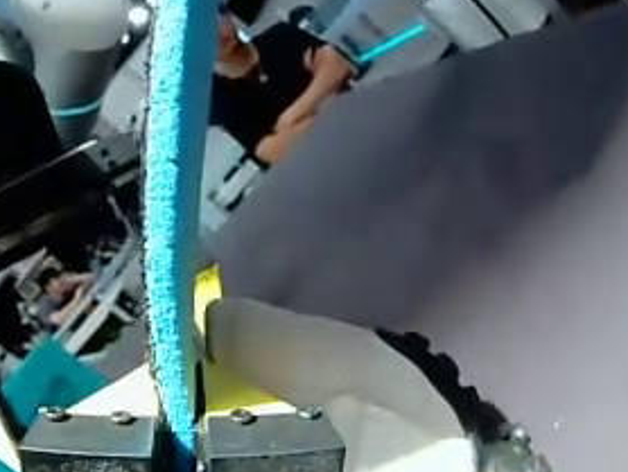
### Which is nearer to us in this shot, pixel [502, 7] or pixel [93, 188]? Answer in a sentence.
Of pixel [93, 188] and pixel [502, 7], the one nearer the lens is pixel [93, 188].

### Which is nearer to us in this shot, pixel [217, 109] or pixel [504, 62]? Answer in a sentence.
Of pixel [504, 62] and pixel [217, 109], the one nearer the lens is pixel [504, 62].

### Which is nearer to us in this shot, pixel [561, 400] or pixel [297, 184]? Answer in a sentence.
Of pixel [297, 184] and pixel [561, 400], the one nearer the lens is pixel [561, 400].

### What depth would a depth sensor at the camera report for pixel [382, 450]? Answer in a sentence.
The distance from the camera to pixel [382, 450] is 10.8 centimetres.

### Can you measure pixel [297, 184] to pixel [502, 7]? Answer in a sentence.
The distance separating pixel [297, 184] and pixel [502, 7] is roughly 146.1 centimetres.

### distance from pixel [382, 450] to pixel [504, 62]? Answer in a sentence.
The distance from pixel [382, 450] to pixel [504, 62] is 37.0 centimetres.

